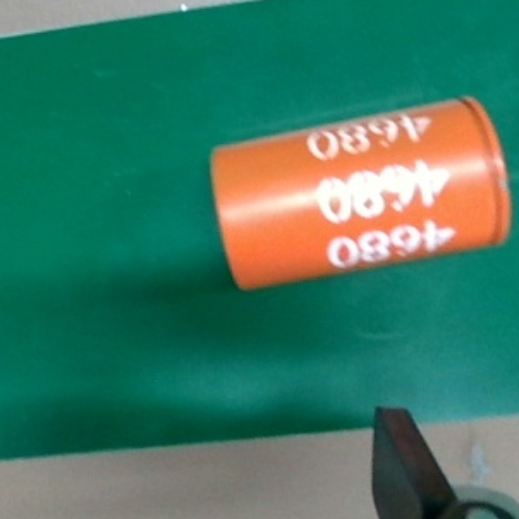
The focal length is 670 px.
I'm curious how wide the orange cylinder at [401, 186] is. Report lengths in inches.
1.6 inches

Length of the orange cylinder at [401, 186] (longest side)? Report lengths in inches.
3.1 inches

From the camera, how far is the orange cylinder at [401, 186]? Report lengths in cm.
18.0 centimetres

